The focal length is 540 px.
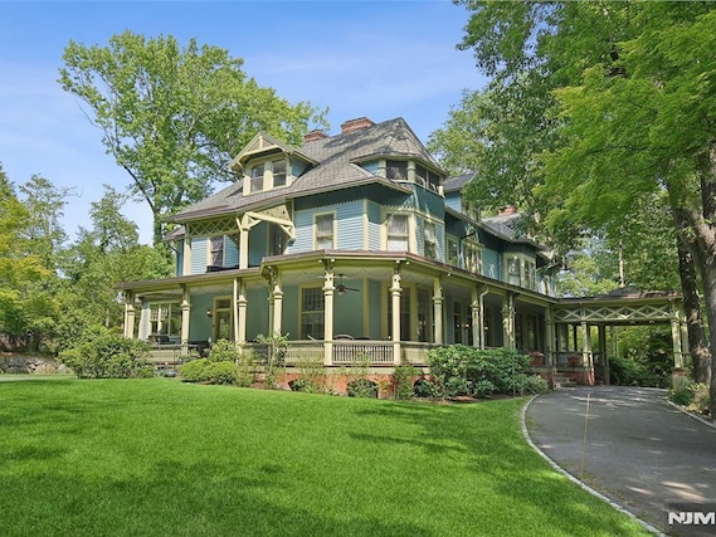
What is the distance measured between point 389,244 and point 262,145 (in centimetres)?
728

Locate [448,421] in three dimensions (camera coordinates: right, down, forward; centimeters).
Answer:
(164, 279, 979)

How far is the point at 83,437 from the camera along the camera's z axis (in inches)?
260

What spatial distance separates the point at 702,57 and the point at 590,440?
19.5 ft

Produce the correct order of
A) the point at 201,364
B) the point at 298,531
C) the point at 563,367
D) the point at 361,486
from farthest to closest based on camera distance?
the point at 563,367, the point at 201,364, the point at 361,486, the point at 298,531

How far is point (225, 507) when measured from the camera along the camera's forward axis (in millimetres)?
4585

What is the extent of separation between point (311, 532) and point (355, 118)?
2296 cm

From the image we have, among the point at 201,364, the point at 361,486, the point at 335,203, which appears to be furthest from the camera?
the point at 335,203

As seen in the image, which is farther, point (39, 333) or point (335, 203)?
point (39, 333)

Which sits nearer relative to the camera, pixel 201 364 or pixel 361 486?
pixel 361 486

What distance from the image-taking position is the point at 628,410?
13.5 meters

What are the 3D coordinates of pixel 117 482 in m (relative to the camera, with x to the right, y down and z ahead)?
(-2.29, 2.04, 5.04)

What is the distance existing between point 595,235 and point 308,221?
1021 cm

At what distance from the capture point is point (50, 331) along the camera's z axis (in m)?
28.8

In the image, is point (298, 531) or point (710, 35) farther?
point (710, 35)

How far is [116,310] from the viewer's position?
32851 mm

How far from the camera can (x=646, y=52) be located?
780 centimetres

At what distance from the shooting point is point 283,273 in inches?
696

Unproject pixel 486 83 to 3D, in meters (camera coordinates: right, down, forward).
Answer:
(4.95, -7.15, 20.87)

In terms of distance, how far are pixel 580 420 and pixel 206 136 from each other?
31.0m

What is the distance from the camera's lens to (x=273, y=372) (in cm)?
1568

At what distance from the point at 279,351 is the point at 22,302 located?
16.3 m

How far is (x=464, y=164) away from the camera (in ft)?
128
